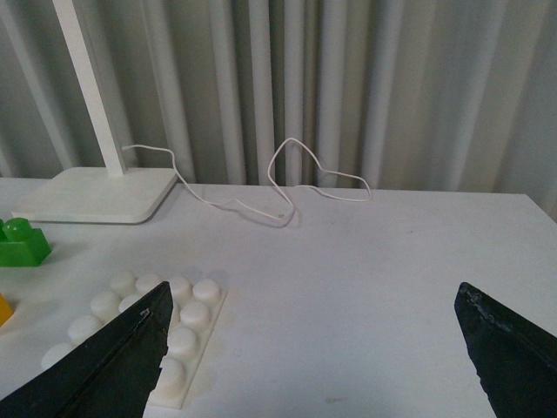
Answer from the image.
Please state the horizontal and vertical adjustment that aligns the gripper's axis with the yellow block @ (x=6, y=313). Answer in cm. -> 28.3cm left; 19.1cm down
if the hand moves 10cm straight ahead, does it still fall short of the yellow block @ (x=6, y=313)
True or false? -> True
